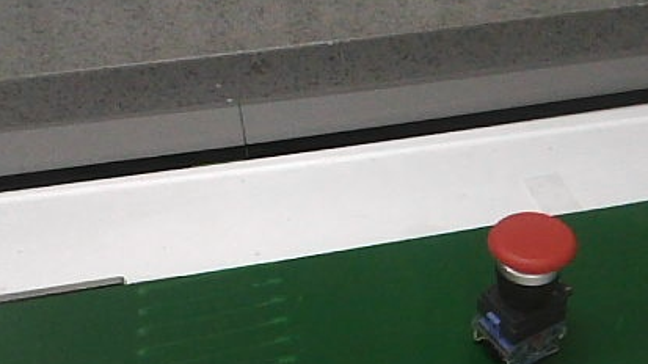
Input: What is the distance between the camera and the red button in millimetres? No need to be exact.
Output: 342 mm.
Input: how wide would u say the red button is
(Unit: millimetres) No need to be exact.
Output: 38 mm.
